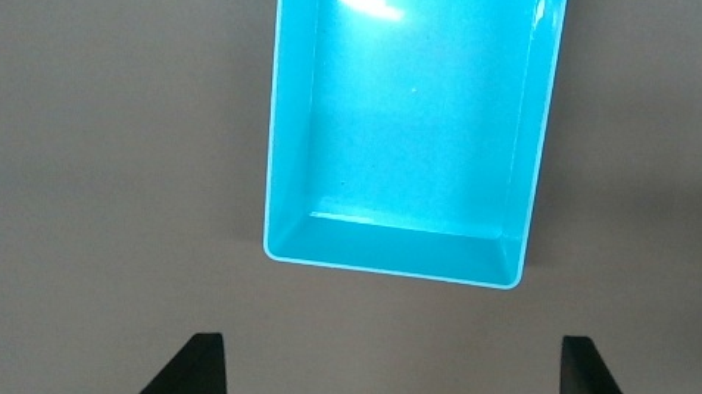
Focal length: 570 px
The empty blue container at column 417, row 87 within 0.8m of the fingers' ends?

Yes.

